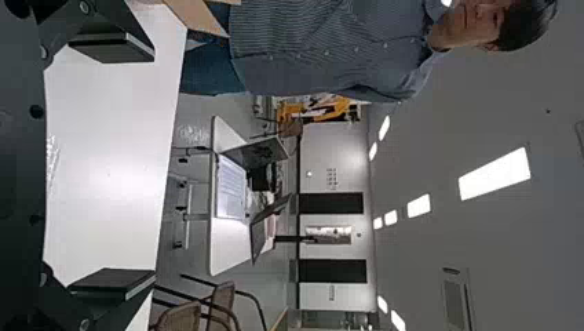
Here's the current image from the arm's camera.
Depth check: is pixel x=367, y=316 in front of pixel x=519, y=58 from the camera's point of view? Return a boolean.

False

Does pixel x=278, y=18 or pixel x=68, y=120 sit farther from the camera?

It's pixel x=278, y=18.

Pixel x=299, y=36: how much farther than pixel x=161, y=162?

308 mm, approximately.

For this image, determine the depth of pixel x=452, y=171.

Roughly 3778 mm.

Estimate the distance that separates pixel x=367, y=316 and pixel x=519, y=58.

About 8206 mm apart.

